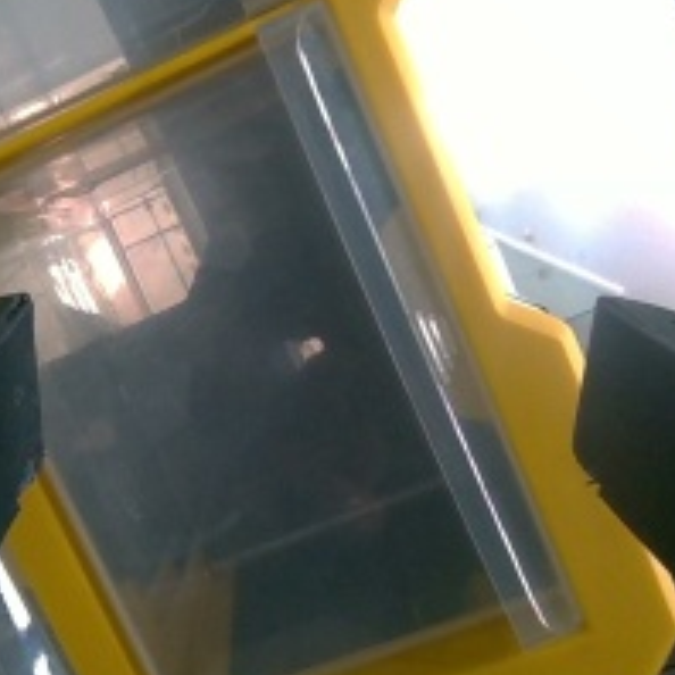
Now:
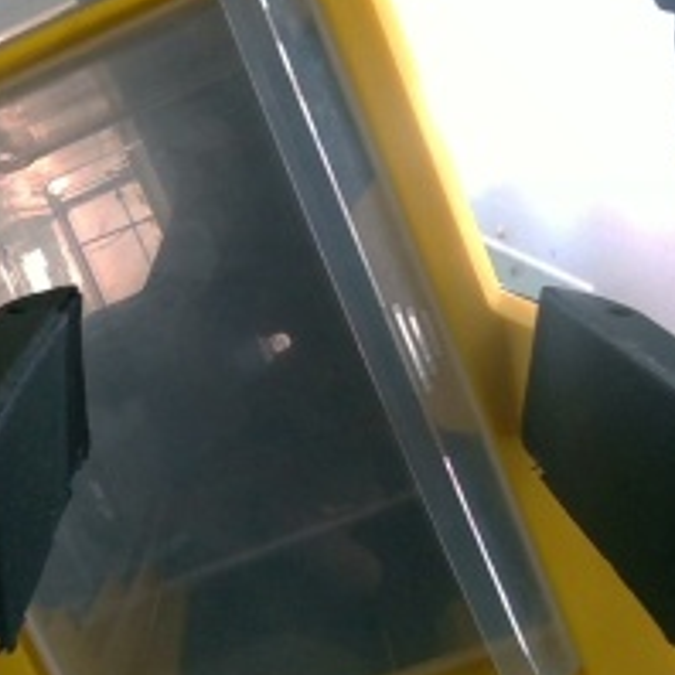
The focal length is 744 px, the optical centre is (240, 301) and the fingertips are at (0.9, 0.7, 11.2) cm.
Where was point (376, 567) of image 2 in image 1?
[408, 544]
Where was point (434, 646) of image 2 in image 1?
[457, 607]
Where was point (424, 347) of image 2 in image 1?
[442, 347]
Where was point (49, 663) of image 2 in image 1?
[128, 630]
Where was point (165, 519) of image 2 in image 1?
[211, 507]
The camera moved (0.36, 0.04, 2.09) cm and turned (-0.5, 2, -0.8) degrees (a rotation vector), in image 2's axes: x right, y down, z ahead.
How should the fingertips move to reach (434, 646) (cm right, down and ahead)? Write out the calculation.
In image 1: (457, 607)
Lens distortion: small
With the camera's turn undone = (457, 607) rotated by (0.5, -2, 0.8) degrees = (424, 599)
Disparity in y = 599 − 646 = -47 px
Pixels from centre = 599 − 301 = 298 px
Depth = (focal length × move down − pixels from centre × move ahead) ÷ disparity = (744 × 0.04 − 298 × 2.09) ÷ (-47) = (29.76 − 622.82) ÷ (-47) = -593.06 ÷ (-47) = 12.6 cm
Right of the camera = (x − centre x) × depth ÷ focal length = (434 − 240) × 12.6 ÷ 744 = 3.3 cm
Down from the camera = (y − centre y) × depth ÷ focal length = (646 − 301) × 12.6 ÷ 744 = 5.8 cm
Offset = (right, down, depth) − fingertips = (3.3, 5.8, 12.6) − (0.9, 0.7, 11.2) = (2.4, 5.1, 1.4) cm
Between the fingers? no
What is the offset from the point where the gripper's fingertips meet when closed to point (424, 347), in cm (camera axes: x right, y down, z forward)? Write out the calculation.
In image 1: (442, 347)
Lens distortion: small, but there's too little parallax to triangulate reliably
Estimated depth ≈ 10.5 cm
Right of the camera = (x − centre x) × depth ÷ focal length = (424 − 240) × 10.5 ÷ 744 = 2.6 cm
Down from the camera = (y − centre y) × depth ÷ focal length = (347 − 301) × 10.5 ÷ 744 = 0.6 cm
Offset = (right, down, depth) − fingertips = (2.6, 0.6, 10.5) − (0.9, 0.7, 11.2) = (1.7, -0.1, -0.7) cm
Between the fingers? yes
